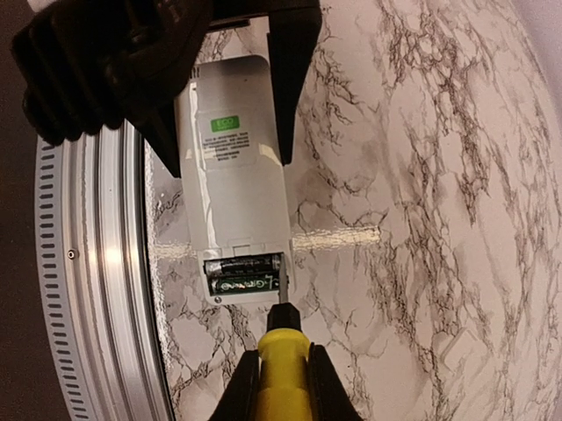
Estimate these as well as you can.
Relative to the camera, the surface at column 476, row 132 sits at a depth of 0.349 metres.
Of the surface at column 532, row 227 and the surface at column 49, row 296, the one farther from the camera is the surface at column 532, row 227.
The surface at column 144, row 406 has a depth from the camera of 0.259 metres.
Depth comparison of the surface at column 449, row 390 and the surface at column 205, row 410: the farther is the surface at column 449, row 390.
The photo places the surface at column 169, row 281 at a depth of 0.278 metres.
The distance separating the surface at column 144, row 406 and the surface at column 169, row 281 is roughly 0.150 metres.
